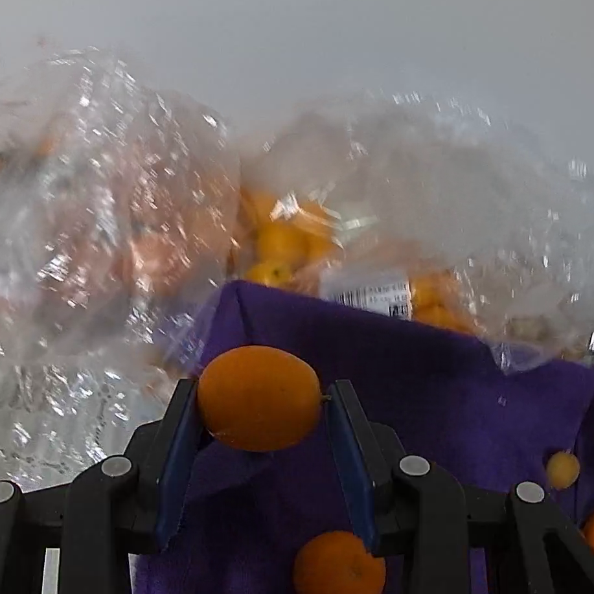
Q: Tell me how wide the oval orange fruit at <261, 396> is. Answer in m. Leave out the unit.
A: 0.035
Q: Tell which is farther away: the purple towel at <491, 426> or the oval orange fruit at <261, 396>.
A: purple towel
